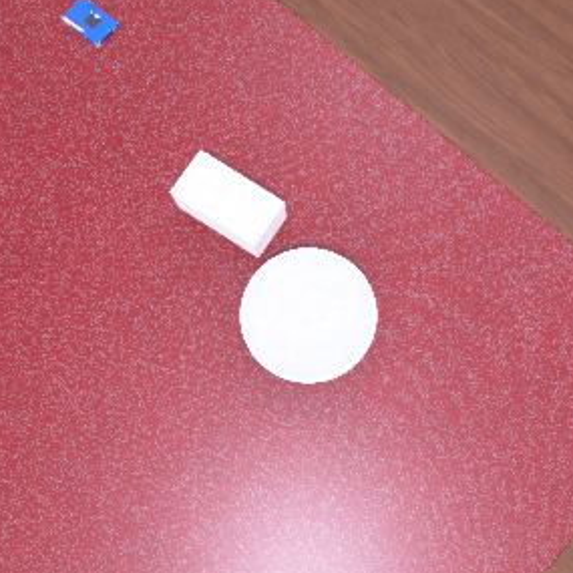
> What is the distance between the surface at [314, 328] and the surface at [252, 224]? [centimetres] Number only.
11.5
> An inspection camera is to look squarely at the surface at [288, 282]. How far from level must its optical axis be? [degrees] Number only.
53
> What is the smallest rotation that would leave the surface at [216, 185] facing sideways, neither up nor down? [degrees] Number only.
90
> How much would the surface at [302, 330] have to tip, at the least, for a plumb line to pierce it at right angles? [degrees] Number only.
1
